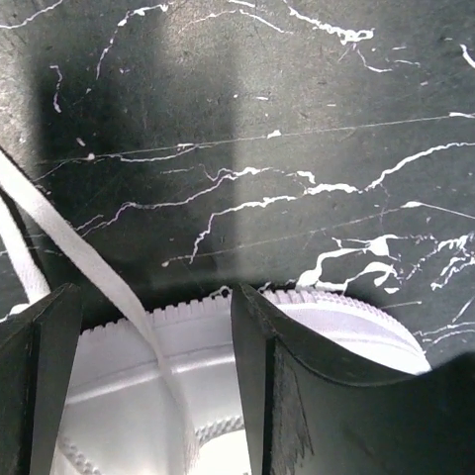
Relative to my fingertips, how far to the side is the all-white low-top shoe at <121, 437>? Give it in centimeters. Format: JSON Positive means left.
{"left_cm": 1.0}
